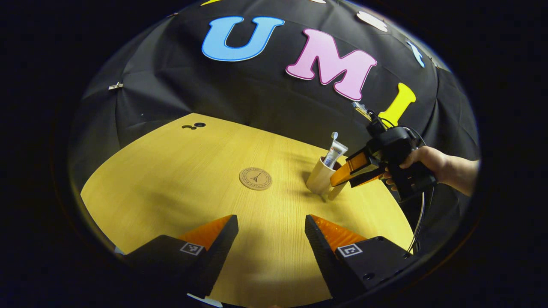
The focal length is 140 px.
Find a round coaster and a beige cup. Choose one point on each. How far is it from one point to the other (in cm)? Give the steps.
Round coaster: at (255, 179), depth ≈ 35.4 cm
Beige cup: at (318, 182), depth ≈ 35.7 cm
Offset across the image ≈ 17.1 cm
Depth offset = 35.7 − 35.4 = 0.3 cm
Distance = √(offset across the image² + depth offset²) = √(17.1² + 0.3²) = 17.1 cm
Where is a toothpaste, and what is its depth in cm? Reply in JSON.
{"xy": [337, 150], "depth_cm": 32.9}
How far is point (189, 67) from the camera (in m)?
0.392
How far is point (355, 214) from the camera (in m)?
0.311
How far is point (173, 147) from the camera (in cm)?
34.3
